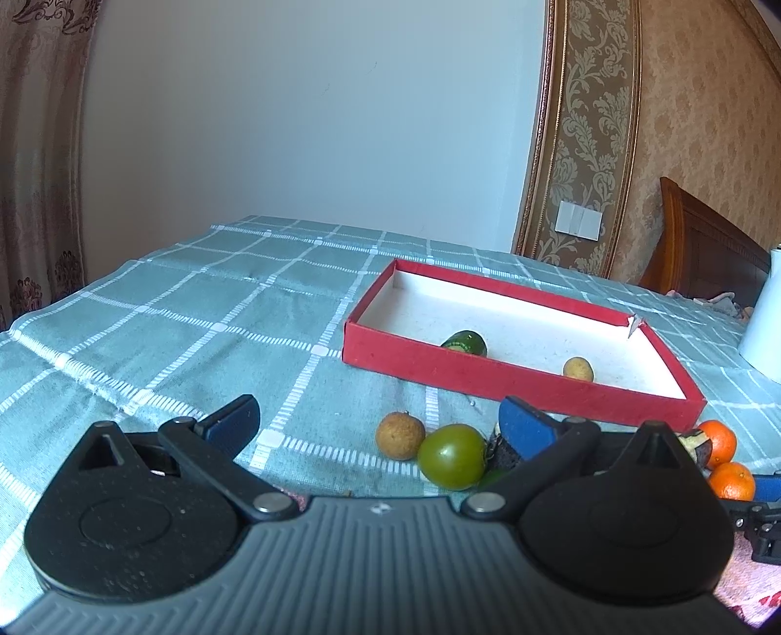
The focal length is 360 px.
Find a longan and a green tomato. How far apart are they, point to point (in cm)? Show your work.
Longan: at (400, 435), depth ≈ 17.8 cm
Green tomato: at (453, 457), depth ≈ 15.8 cm
Offset in the image plane ≈ 2.4 cm
Depth offset = 17.8 - 15.8 = 2.0 cm
Total distance = √(offset in the image plane² + depth offset²) = √(2.4² + 2.0²) = 3.1 cm
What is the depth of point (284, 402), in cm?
21.7
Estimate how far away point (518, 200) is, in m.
0.879
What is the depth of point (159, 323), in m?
0.273
